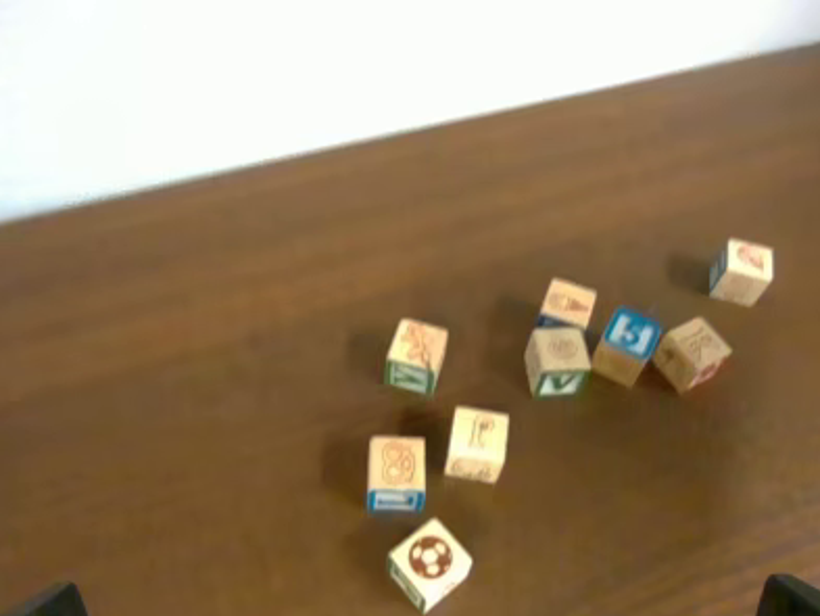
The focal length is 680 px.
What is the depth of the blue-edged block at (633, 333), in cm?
40.5
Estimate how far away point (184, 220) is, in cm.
48.6
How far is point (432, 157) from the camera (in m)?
0.540
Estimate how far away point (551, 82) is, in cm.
57.7
